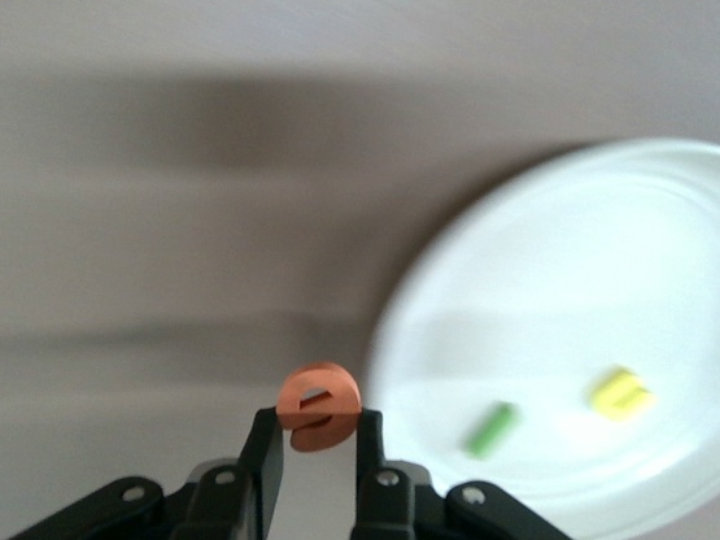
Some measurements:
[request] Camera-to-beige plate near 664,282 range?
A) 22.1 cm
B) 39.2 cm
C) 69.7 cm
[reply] A
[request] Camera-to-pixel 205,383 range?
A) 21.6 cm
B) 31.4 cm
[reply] A
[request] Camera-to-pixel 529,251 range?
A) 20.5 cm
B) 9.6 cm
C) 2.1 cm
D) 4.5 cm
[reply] A
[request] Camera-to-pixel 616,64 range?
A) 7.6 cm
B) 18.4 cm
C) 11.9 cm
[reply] B
